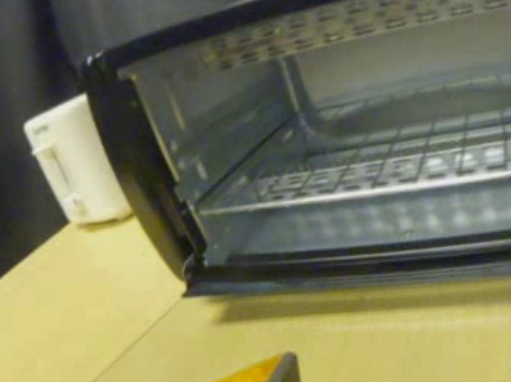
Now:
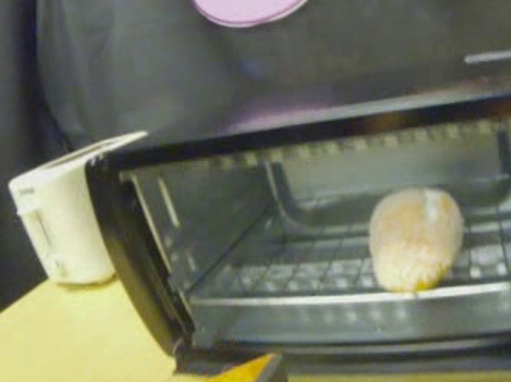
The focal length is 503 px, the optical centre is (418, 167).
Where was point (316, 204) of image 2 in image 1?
[338, 113]
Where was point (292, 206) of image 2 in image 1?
[312, 116]
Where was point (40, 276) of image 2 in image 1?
[60, 221]
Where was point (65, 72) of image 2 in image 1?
[80, 17]
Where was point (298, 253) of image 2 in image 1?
[318, 162]
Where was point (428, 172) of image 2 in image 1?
[456, 72]
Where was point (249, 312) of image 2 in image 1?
[266, 227]
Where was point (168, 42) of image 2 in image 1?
out of view
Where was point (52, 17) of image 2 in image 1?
out of view
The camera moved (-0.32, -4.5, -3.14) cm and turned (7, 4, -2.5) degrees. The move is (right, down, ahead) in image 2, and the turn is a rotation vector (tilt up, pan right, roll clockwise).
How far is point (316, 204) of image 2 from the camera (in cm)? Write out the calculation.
Same point in image 1: (338, 113)
Lens distortion: too large to triangulate
Depth by eye ≈ 49.6 cm
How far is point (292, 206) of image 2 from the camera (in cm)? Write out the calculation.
Same point in image 1: (312, 116)
Lens distortion: too large to triangulate
Depth by eye ≈ 49.5 cm
